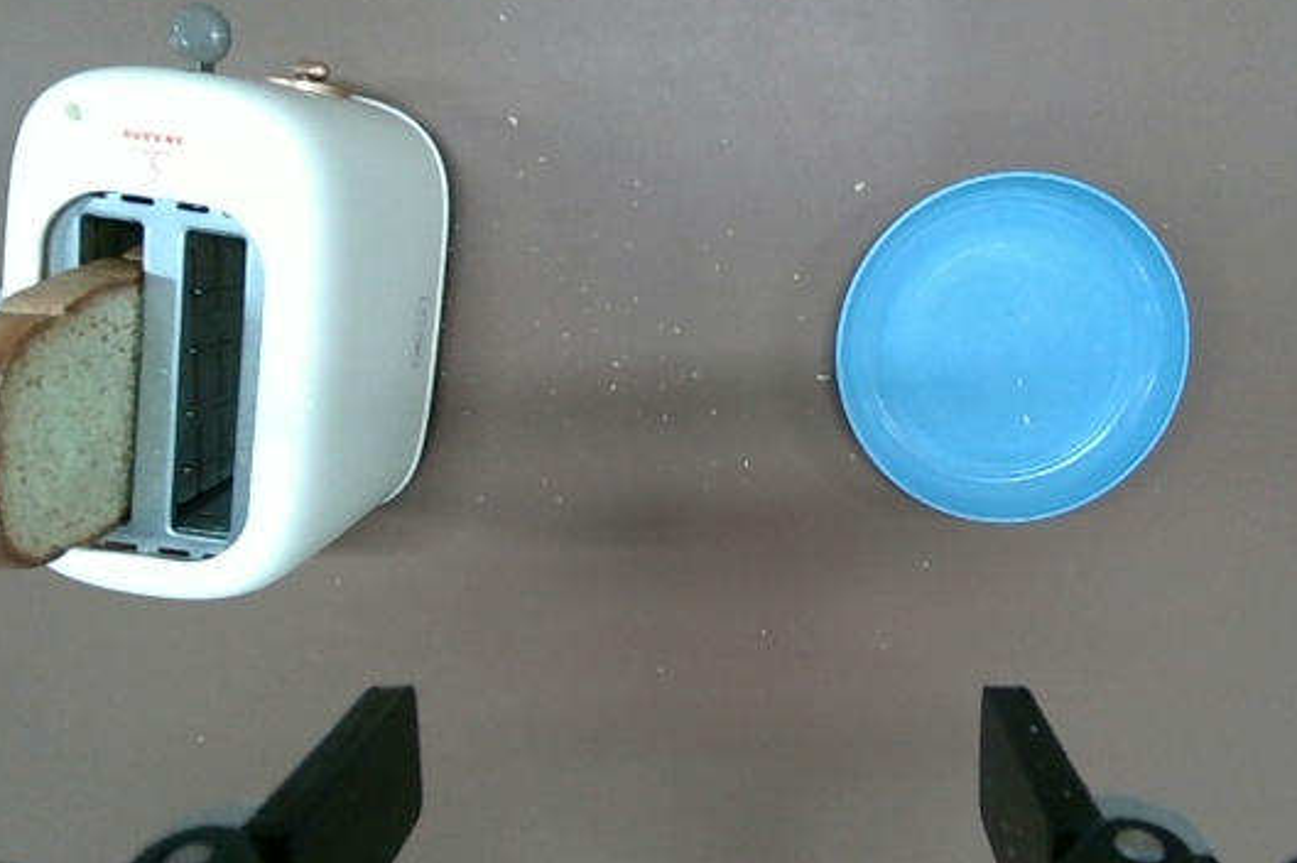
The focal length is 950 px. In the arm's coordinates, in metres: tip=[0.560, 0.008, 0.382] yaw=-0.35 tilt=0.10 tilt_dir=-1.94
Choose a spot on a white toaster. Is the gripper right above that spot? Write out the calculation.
White toaster: pixel (315, 312)
Going straight down, the gripper lands at: (746, 326)
Error right in the image ≈ -0.174 m
Error up in the image ≈ 0.037 m
Image right, in the arm's axes = (cos(yaw), sin(yaw)) = (cos(-0.35), sin(-0.35)) = (0.939, -0.343)
Image up, in the arm's axes = (-sin(yaw), cos(yaw)) = (0.343, 0.939)
Move = error right × image right + error up × image up = -0.174 × (0.939, -0.343) + 0.037 × (0.343, 0.939) = (-0.151, 0.094) m
New position = tip + move = (0.560, 0.008) + (-0.151, 0.094) = (0.409, 0.102) m
Length of the move = √((-0.151)² + 0.094²) = 0.178 m
Lined up (within 0.02 m)? 0.178 ≥ 0.02, so no
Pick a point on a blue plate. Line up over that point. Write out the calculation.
Blue plate: pixel (1013, 344)
Going straight down, the gripper lands at: (746, 326)
Error right in the image ≈ 0.153 m
Error up in the image ≈ -0.013 m
Image right, in the arm's axes = (cos(yaw), sin(yaw)) = (cos(-0.35), sin(-0.35)) = (0.939, -0.343)
Image up, in the arm's axes = (-sin(yaw), cos(yaw)) = (0.343, 0.939)
Move = error right × image right + error up × image up = 0.153 × (0.939, -0.343) + (-0.013) × (0.343, 0.939) = (0.139, -0.065) m
New position = tip + move = (0.560, 0.008) + (0.139, -0.065) = (0.699, -0.057) m
Length of the move = √(0.139² + (-0.065)²) = 0.153 m
Already lined up (within 0.02 m)? 0.153 ≥ 0.02, so no
